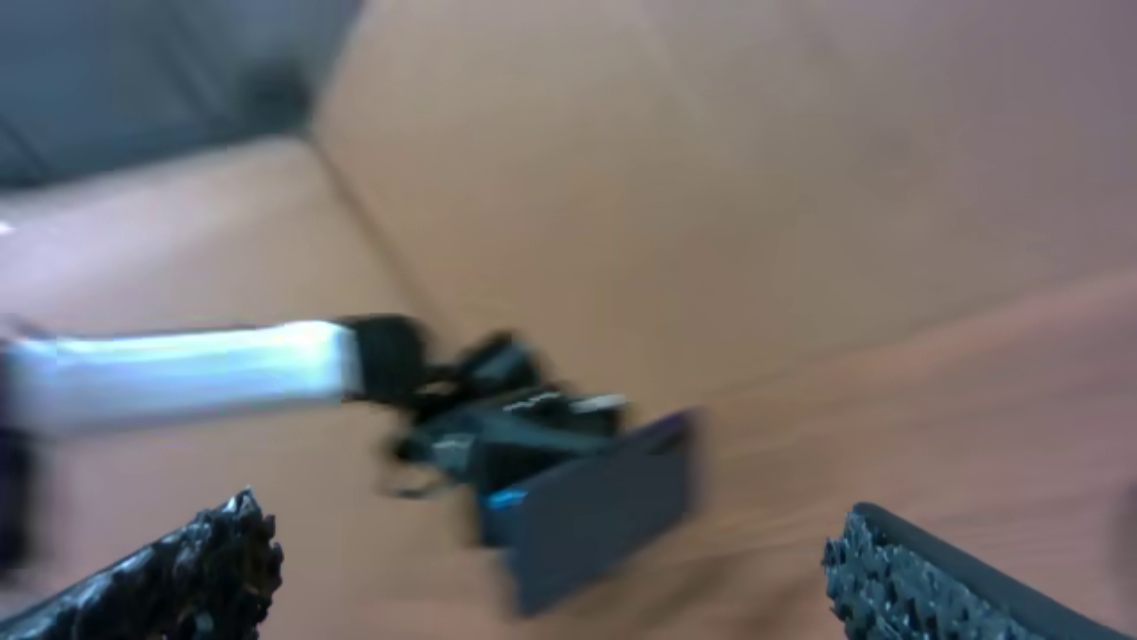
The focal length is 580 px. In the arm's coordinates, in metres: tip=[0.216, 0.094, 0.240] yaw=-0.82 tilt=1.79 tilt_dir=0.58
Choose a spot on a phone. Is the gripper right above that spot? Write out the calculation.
Phone: at (596, 498)
Where the gripper would land: below the image
Error right in the image ≈ -0.046 m
Error up in the image ≈ 0.217 m
Image right, in the arm's axes = (cos(yaw), sin(yaw)) = (cos(-0.82), sin(-0.82)) = (0.682, -0.731)
Image up, in the arm's axes = (-sin(yaw), cos(yaw)) = (0.731, 0.682)
Move = error right · image right + error up · image up = -0.046 · (0.682, -0.731) + 0.217 · (0.731, 0.682) = (0.127, 0.182) m
Target = tip + move = (0.216, 0.094) + (0.127, 0.182) = (0.343, 0.276) m
Distance to move = √(0.127² + 0.182²) = 0.222 m
Lined up (within 0.02 m)? 0.222 ≥ 0.02, so no
